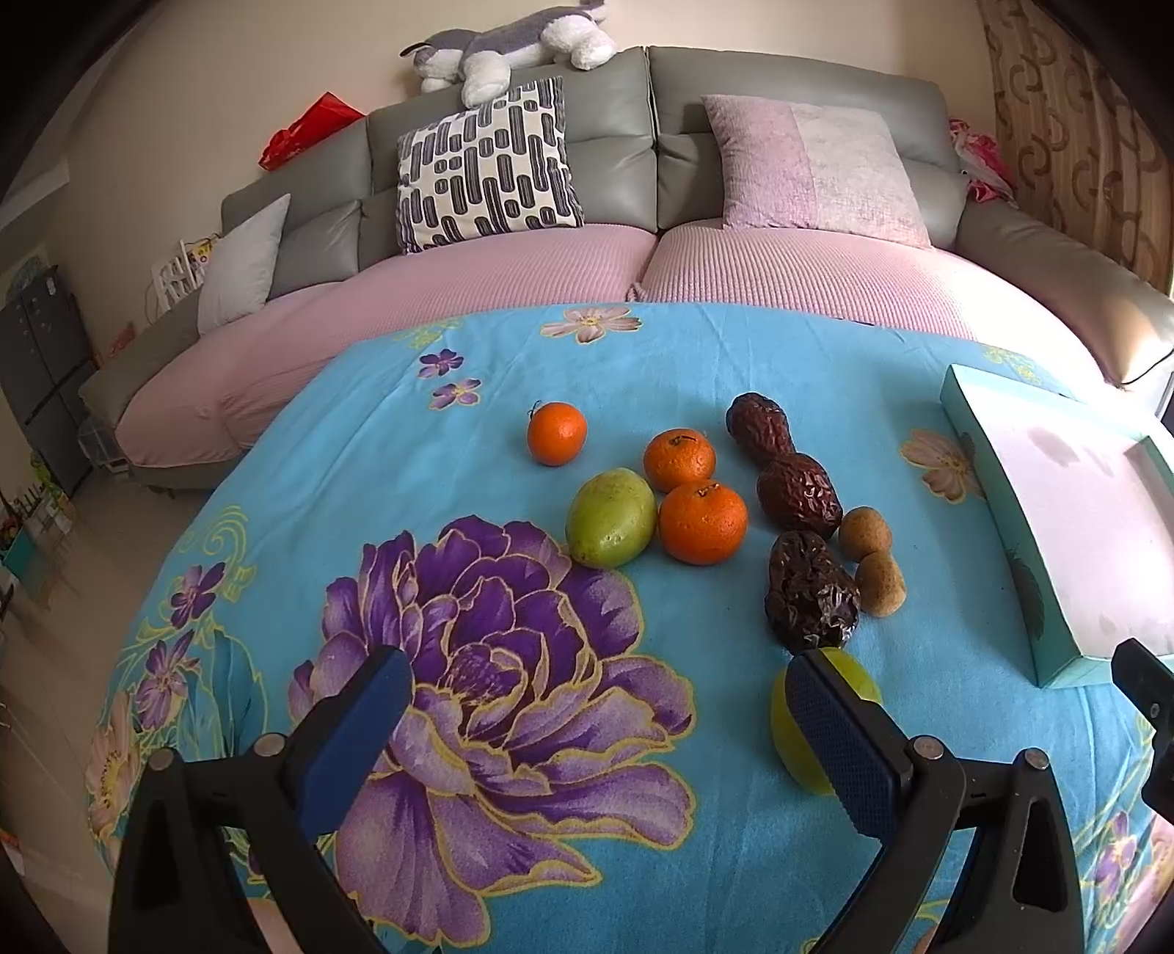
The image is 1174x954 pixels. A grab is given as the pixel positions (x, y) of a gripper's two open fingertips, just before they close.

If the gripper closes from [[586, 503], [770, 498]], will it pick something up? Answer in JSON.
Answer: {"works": false, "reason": "finger_hits_object"}

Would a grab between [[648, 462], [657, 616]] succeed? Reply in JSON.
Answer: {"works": false, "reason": "blocked"}

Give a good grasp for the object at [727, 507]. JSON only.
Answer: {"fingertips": [[558, 537], [756, 531]]}

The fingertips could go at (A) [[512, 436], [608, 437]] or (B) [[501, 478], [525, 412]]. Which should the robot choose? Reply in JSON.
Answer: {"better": "A", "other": "slips"}

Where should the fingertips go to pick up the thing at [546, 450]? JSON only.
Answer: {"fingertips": [[497, 437], [623, 440]]}

